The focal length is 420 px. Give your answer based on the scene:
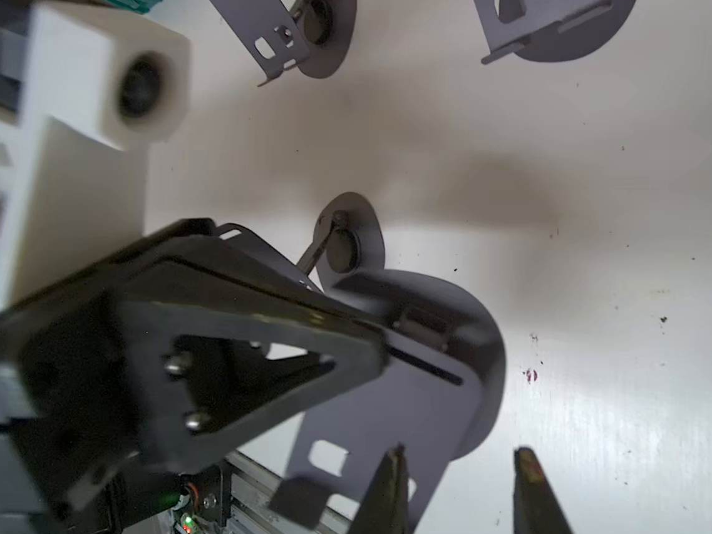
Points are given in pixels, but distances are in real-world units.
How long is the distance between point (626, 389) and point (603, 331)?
0.028m

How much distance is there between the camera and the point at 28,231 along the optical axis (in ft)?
0.514

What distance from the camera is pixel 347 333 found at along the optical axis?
155mm

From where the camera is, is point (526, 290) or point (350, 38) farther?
point (350, 38)

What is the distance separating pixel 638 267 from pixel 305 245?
0.882 feet

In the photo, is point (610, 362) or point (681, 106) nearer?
point (681, 106)

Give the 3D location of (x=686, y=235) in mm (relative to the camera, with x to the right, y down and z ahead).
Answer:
(152, -13, 165)

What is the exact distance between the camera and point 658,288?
0.175 metres

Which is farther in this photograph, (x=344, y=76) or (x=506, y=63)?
(x=344, y=76)

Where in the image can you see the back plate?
(368,430)

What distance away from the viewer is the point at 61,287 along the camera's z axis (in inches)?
6.56

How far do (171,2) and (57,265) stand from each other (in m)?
0.534

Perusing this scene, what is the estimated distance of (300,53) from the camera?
1.043 feet

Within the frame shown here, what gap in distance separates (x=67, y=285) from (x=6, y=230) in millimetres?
22

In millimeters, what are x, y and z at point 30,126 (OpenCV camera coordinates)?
(-91, -39, 147)

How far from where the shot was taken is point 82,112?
144 mm

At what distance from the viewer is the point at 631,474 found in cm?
19.0

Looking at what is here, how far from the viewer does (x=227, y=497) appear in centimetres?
50.0
